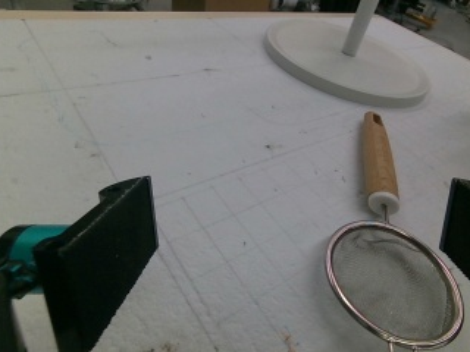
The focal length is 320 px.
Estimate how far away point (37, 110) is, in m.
0.212
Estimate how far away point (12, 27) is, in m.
0.285
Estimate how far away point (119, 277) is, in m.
0.075
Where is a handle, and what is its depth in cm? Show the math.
Position in the image: (378, 166)
Endpoints: (364, 164), (393, 162)
Size in pixels = √((393 - 364)² + (164 - 162)²) = 29 px
True size ≈ 2.0 cm
Depth = focal length · true size / size in pixels = 320 · 2.0 / 29 = 22.1 cm
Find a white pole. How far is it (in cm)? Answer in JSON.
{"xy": [350, 49], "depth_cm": 38.7}
